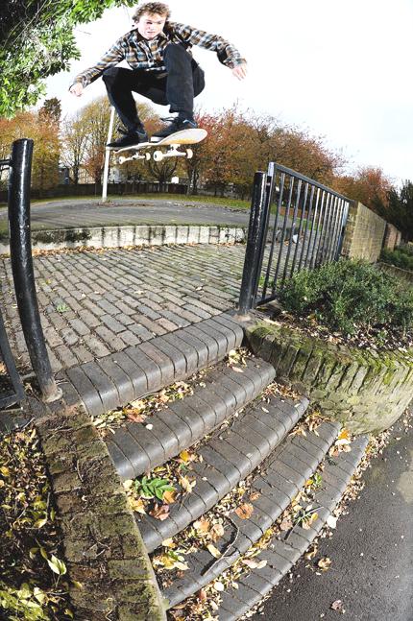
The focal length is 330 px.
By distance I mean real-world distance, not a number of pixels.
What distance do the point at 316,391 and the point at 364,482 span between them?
0.96m

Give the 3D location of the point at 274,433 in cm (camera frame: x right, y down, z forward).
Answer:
(58, 105, 281)

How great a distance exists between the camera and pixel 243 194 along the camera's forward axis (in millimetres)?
32469

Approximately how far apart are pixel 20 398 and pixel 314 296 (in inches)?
120

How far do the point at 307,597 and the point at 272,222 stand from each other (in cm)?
1078

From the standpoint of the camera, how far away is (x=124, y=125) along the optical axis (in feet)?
10.2

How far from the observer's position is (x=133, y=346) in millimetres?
2936

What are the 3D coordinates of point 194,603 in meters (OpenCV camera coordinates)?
(-0.07, 1.72, 1.94)

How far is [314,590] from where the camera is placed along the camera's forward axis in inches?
87.0

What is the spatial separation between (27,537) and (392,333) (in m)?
3.74

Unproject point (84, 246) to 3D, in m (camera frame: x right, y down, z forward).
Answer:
(-2.44, -1.28, 6.57)

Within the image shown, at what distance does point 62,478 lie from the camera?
176 centimetres

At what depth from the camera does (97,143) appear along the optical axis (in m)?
28.4

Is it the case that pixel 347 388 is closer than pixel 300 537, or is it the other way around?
pixel 300 537

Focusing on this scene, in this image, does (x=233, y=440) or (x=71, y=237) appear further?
(x=71, y=237)

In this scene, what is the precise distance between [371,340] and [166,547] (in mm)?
2686

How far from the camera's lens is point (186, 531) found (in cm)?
216

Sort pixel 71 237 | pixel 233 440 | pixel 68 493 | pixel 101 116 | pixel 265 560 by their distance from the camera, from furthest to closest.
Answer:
pixel 101 116 → pixel 71 237 → pixel 233 440 → pixel 265 560 → pixel 68 493

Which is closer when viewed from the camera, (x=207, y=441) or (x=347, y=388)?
(x=207, y=441)

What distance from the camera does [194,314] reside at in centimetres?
365

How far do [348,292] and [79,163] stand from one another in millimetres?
36989

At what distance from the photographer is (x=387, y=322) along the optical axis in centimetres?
382

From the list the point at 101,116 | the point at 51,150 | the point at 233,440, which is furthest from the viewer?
the point at 51,150
